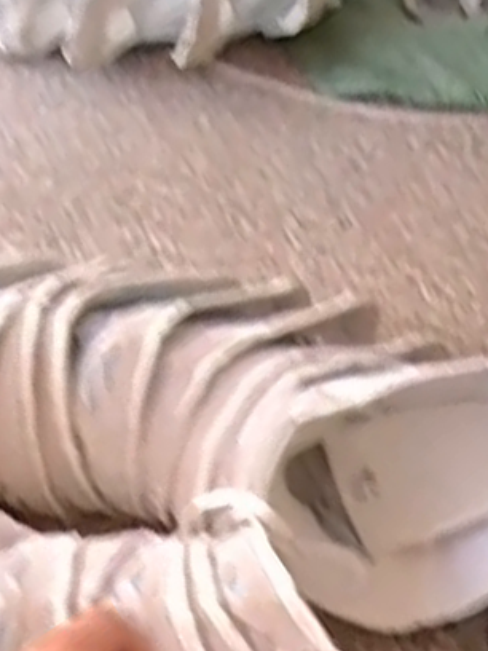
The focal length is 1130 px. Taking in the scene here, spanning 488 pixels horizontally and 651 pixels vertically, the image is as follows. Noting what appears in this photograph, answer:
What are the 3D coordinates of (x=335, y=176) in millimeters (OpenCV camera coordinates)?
(84, -136, 1033)

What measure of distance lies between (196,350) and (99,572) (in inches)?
6.52

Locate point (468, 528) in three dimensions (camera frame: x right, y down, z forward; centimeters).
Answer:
(13.7, 12.4, 69.6)

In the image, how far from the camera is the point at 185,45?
1.10 metres

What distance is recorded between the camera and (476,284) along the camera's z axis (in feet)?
3.09

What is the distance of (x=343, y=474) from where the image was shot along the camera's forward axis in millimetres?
719

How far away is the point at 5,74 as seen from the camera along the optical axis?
3.861 feet

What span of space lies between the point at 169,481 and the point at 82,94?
561 millimetres

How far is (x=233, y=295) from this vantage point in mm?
766

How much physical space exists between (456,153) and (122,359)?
485mm

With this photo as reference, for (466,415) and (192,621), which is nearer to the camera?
(192,621)

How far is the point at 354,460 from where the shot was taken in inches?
28.12

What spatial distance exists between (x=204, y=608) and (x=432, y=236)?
0.49m

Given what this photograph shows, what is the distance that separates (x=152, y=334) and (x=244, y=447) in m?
0.10

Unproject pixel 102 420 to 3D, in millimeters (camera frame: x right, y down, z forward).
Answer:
(-88, 59, 707)

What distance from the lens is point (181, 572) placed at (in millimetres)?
607

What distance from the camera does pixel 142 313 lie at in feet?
2.42

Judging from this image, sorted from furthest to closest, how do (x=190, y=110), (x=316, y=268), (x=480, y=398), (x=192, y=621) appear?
(x=190, y=110) → (x=316, y=268) → (x=480, y=398) → (x=192, y=621)

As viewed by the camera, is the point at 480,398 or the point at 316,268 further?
the point at 316,268

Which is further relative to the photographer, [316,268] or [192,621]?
[316,268]

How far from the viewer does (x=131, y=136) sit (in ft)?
3.54

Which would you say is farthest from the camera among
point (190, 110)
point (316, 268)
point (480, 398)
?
point (190, 110)

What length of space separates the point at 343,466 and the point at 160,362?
133 mm
